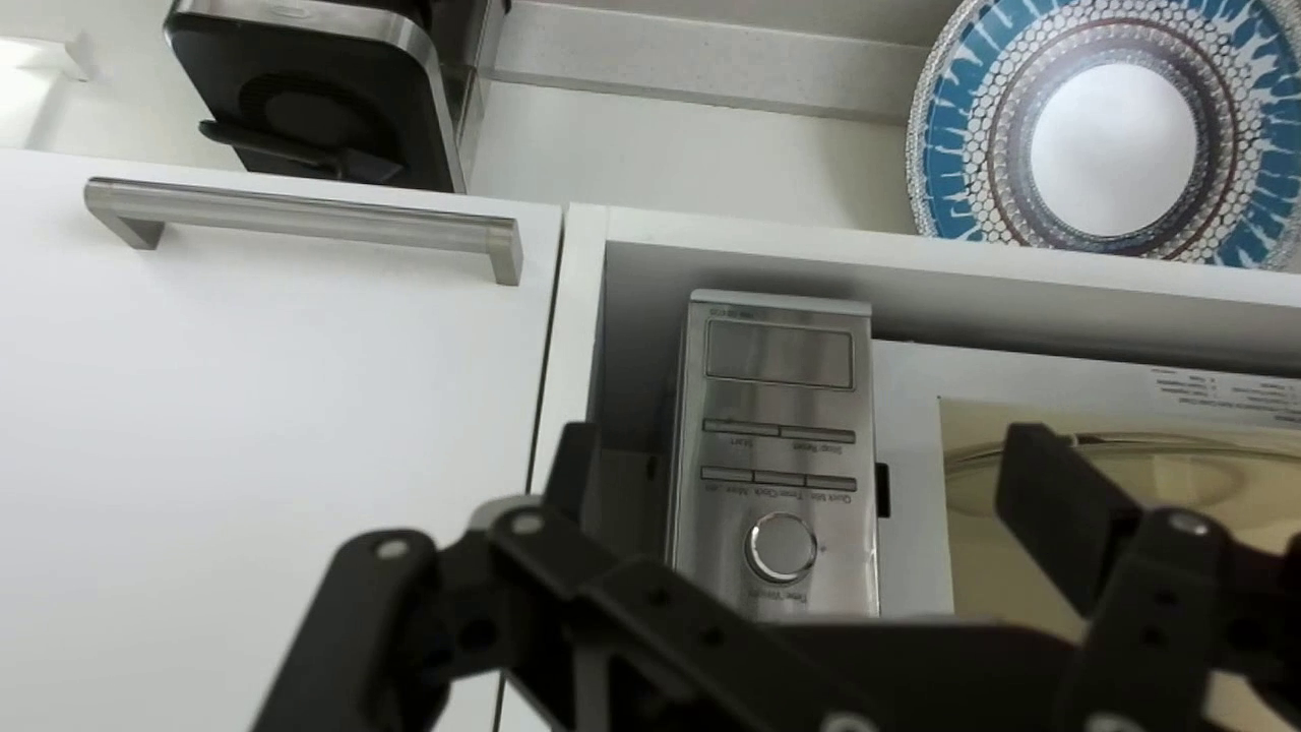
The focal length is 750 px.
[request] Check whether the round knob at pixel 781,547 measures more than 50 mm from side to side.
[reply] no
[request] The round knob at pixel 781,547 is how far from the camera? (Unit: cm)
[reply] 30.5 cm
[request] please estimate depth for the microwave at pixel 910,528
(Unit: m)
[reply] 0.347 m
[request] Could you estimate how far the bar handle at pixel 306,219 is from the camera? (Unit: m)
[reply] 0.306 m
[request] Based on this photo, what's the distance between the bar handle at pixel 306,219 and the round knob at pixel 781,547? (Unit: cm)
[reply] 23.7 cm
